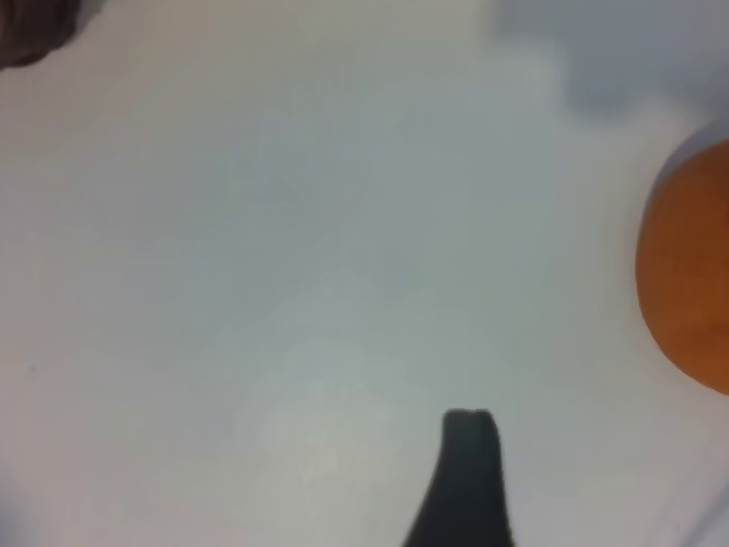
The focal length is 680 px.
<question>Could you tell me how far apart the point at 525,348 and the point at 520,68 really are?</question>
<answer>97 mm</answer>
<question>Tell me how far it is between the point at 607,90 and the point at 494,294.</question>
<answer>79 mm</answer>
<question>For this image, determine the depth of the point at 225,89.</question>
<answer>247 mm</answer>
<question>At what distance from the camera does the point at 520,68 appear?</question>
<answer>228 mm</answer>
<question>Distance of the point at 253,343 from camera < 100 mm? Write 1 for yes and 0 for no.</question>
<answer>0</answer>
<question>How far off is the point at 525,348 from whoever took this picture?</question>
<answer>239 mm</answer>
